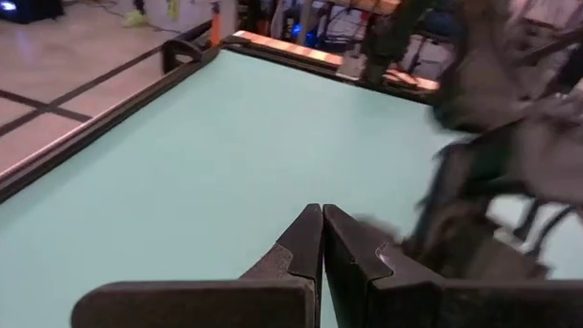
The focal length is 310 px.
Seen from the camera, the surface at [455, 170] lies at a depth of 256 mm.
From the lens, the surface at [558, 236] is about 465 mm away.
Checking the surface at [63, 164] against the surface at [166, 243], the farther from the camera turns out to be the surface at [63, 164].
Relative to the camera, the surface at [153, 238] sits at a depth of 348 mm.
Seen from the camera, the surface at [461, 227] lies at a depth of 247 mm.
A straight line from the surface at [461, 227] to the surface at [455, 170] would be 48 mm long.
